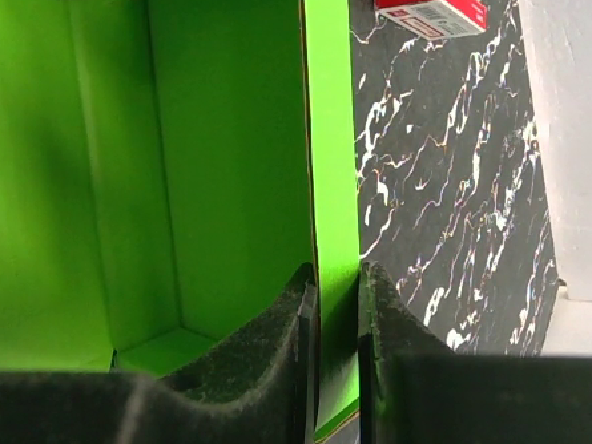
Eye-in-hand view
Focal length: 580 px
Of the spot at column 543, row 290 and the spot at column 329, row 267, the one in front from the camera's view is the spot at column 329, row 267.
From the spot at column 407, row 125 to the spot at column 434, row 286 it is 114 millimetres.
Measured from the camera, the farther of the spot at column 434, row 286 and the spot at column 556, row 52 is the spot at column 556, row 52.
